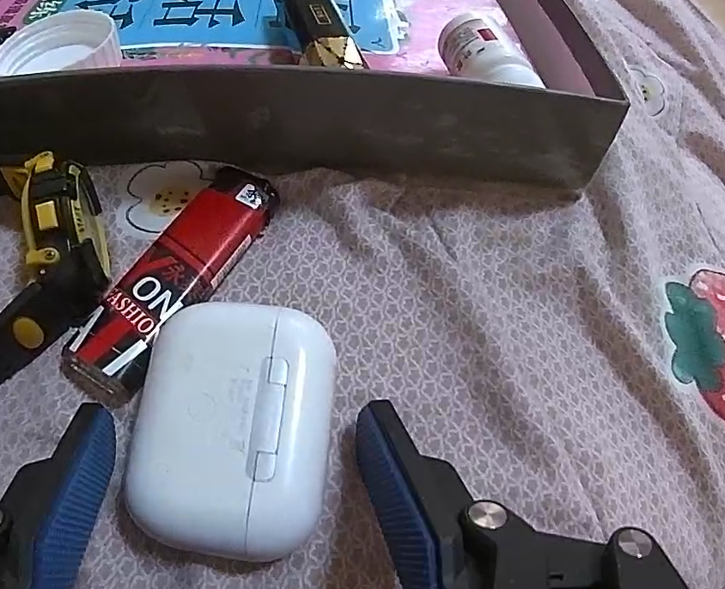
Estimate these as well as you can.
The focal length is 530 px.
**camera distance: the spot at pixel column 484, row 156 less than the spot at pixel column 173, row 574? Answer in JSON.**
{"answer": false}

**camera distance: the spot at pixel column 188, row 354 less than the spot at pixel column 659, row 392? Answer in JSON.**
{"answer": true}

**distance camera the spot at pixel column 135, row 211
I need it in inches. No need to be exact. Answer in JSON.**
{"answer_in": 6}

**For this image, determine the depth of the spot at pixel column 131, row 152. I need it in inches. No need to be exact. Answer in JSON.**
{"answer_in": 6}

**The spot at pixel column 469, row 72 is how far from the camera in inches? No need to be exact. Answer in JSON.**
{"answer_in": 6}

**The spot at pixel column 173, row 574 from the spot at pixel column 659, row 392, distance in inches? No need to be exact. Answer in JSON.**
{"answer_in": 6}

